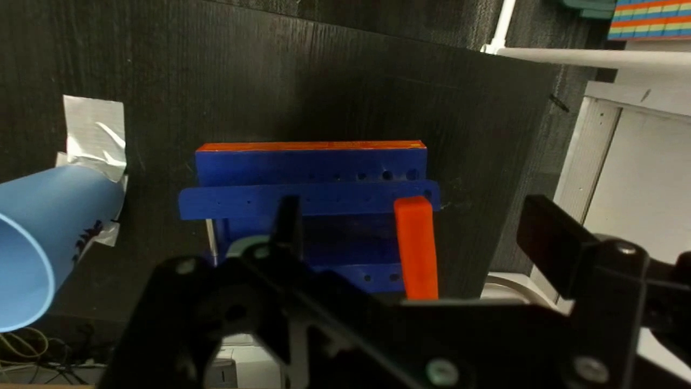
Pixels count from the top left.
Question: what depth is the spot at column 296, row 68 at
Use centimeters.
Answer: 34.3

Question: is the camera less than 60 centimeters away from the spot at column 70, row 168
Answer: yes

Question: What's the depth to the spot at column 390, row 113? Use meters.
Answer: 0.360

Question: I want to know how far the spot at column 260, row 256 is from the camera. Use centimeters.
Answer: 11.1

